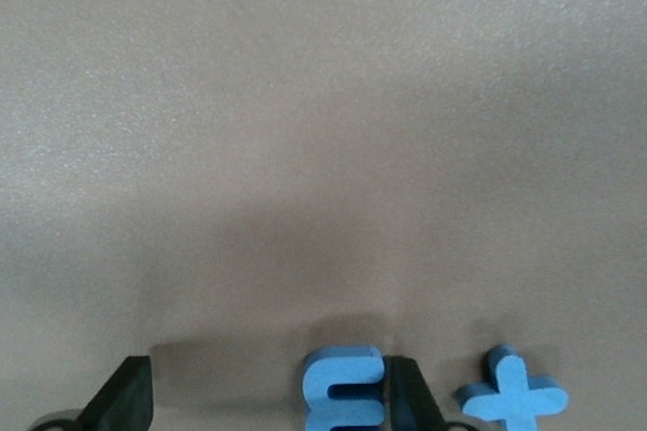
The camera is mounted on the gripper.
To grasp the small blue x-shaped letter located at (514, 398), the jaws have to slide right.
